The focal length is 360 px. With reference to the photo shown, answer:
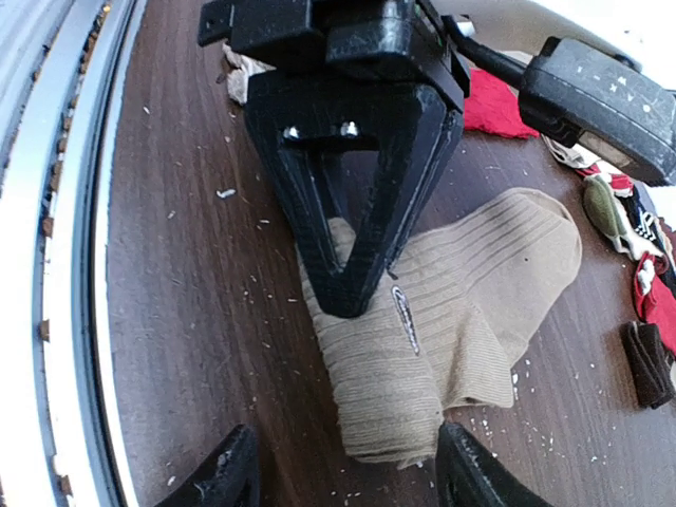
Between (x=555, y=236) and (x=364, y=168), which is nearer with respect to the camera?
(x=364, y=168)

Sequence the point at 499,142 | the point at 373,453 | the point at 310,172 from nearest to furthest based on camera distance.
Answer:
the point at 373,453 → the point at 310,172 → the point at 499,142

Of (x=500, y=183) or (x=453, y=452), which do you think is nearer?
(x=453, y=452)

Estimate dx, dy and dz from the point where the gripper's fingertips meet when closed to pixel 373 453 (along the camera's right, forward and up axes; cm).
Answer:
(0.9, 1.4, -1.3)

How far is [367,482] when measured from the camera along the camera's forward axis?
0.396ft

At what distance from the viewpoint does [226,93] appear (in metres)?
0.175

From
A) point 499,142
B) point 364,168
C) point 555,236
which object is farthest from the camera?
point 499,142

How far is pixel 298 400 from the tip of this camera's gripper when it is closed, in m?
0.038

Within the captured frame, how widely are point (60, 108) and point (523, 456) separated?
299 mm

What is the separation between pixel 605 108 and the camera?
69mm

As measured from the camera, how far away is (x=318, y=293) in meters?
0.126

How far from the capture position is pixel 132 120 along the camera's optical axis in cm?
14.6

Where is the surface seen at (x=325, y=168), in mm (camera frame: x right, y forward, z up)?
(-6, 136, 32)

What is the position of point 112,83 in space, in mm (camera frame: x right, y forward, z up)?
(-123, 150, 89)

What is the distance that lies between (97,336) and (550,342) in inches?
9.29

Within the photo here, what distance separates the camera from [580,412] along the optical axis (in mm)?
181

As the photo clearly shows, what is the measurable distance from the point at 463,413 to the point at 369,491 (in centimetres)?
5.8

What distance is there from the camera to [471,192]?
219mm

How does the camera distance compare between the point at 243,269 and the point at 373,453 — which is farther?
the point at 243,269

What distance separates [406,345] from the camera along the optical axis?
118 mm

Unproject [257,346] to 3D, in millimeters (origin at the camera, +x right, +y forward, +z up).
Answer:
(-32, 129, -36)

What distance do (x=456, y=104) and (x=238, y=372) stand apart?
123 mm

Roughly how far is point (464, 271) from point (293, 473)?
123 millimetres

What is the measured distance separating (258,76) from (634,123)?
0.391ft

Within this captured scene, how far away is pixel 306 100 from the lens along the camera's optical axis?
0.106 metres

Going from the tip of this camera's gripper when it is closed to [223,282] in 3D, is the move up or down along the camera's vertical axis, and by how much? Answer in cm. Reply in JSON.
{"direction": "up", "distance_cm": 4.3}

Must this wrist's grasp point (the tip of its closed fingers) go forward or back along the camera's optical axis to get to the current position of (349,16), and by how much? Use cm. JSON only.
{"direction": "back", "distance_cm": 1.7}
